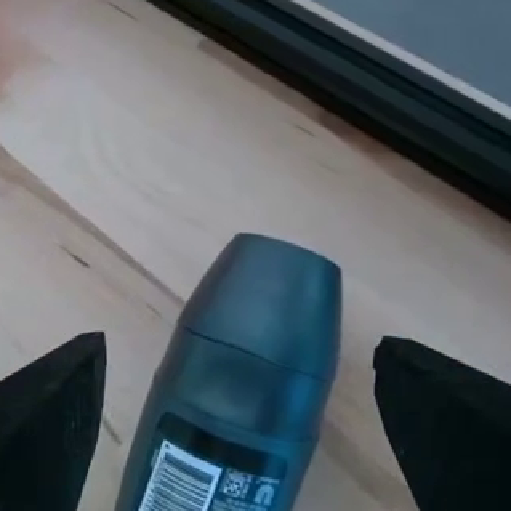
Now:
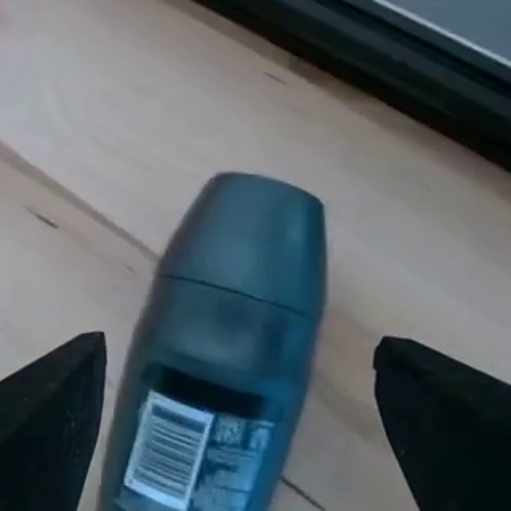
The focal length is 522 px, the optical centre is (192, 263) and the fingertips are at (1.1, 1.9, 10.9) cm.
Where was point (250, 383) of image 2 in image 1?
[258, 441]
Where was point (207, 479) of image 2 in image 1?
out of view
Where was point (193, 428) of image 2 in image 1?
[202, 479]
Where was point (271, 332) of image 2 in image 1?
[281, 393]
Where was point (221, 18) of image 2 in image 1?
[256, 69]
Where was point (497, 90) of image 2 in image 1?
[499, 143]
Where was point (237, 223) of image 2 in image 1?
[255, 285]
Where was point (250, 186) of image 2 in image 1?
[270, 250]
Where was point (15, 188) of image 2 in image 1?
[51, 226]
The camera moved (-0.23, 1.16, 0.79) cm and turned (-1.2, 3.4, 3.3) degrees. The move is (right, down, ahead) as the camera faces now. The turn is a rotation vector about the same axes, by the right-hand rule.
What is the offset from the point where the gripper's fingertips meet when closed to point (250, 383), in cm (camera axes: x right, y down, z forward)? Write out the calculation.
Same point in image 1: (258, 441)
Lens distortion: small
Corrected for the turn = (258, 441) rotated by (1.2, -3.4, -3.3) degrees = (236, 425)
Parallax in y = 425 - 383 = 42 px
Pixels from centre = 425 - 263 = 162 px
Depth = (focal length × move down - pixels from centre × move ahead) / parallax = (522 × 1.16 - 162 × 0.79) / 42 = (605.52 - 127.98) / 42 = 477.54 / 42 = 11.4 cm
Right of the camera = (x - centre x) × depth / focal length = (250 - 192) × 11.4 / 522 = 1.3 cm
Down from the camera = (y - centre y) × depth / focal length = (383 - 263) × 11.4 / 522 = 2.6 cm
From the fingertips = (right, down, depth) - fingertips = (1.3, 2.6, 11.4) - (1.1, 1.9, 10.9) = (0.2, 0.7, 0.5) cm
If I closed now, would that point be between the fingertips? yes
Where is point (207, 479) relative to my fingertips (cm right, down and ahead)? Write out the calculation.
Same point in image 1: out of view, so can't triangulate
Depth ≈ 11.3 cm
Right of the camera = (x - centre x) × depth / focal length = (207 - 192) × 11.3 / 522 = 0.3 cm
Down from the camera = (y - centre y) × depth / focal length = (479 - 263) × 11.3 / 522 = 4.7 cm
From the fingertips = (right, down, depth) - fingertips = (0.3, 4.7, 11.3) - (1.1, 1.9, 10.9) = (-0.8, 2.8, 0.4) cm
If I closed now, would that point be between the fingertips? no
